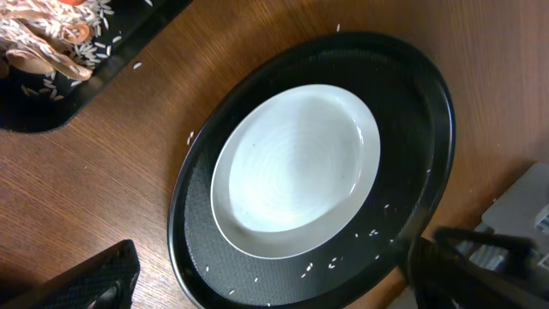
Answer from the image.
- the black tray at pixel (x=33, y=114) lateral position vs fingertips (cm): left by 14.8
- forward gap from fingertips along the approach axis to the black tray at pixel (x=33, y=114) (cm): 9.1
- wrist frame vert delta from the gripper's centerline to the black tray at pixel (x=33, y=114) (cm): up by 2.0
